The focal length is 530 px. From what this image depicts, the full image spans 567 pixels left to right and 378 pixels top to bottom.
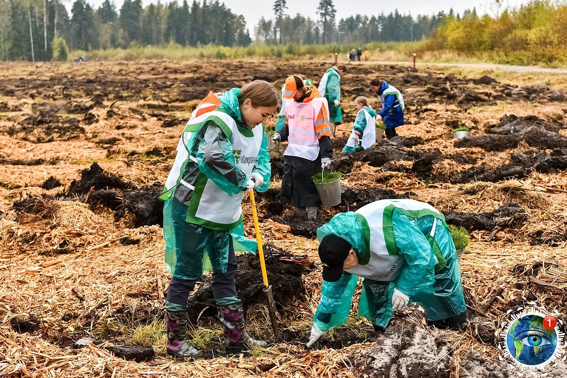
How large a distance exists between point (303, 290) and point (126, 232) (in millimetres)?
2328

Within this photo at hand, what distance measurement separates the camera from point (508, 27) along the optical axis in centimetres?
3388

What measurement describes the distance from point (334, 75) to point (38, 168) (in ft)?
17.5

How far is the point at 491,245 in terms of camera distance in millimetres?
5114

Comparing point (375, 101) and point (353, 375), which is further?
point (375, 101)

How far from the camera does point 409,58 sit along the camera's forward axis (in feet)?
133

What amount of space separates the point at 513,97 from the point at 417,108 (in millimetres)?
3655

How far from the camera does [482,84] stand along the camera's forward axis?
20470 mm

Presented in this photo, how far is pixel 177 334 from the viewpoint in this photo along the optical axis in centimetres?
339

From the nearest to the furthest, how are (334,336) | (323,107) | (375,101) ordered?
1. (334,336)
2. (323,107)
3. (375,101)

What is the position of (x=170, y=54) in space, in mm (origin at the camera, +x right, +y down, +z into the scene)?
(-12386, -14718, 58487)

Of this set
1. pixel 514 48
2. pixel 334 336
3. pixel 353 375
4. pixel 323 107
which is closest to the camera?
pixel 353 375

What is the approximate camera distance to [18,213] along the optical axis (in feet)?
19.0

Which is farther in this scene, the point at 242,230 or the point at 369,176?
the point at 369,176

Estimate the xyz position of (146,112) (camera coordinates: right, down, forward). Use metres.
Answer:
(-3.85, -2.15, 15.03)

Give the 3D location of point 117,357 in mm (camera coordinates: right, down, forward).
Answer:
(-974, 989, 3131)

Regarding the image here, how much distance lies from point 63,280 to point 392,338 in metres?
2.90

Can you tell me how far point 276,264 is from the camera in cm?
430

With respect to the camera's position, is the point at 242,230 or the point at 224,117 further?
the point at 242,230

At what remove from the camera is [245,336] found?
3.59m

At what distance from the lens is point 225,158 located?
306 cm

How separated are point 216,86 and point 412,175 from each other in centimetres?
1543

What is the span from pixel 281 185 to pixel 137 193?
1747mm
